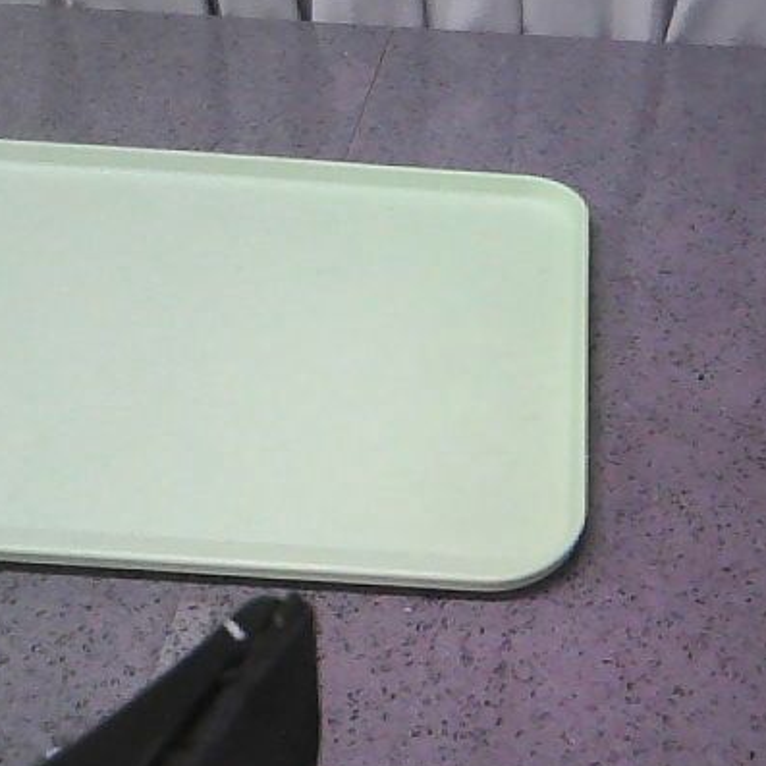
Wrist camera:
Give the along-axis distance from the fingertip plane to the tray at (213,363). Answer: 27.8 cm
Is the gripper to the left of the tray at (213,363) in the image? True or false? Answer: false
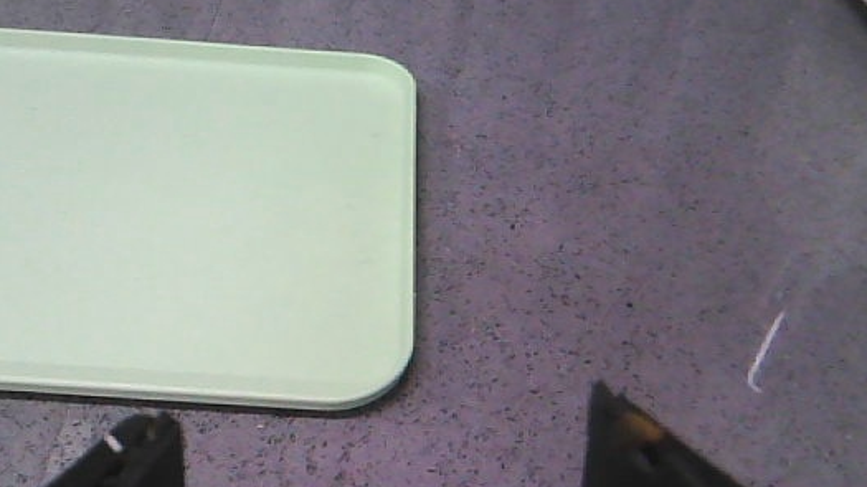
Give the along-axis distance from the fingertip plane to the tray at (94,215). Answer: 27.7 cm
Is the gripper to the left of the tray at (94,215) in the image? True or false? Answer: false
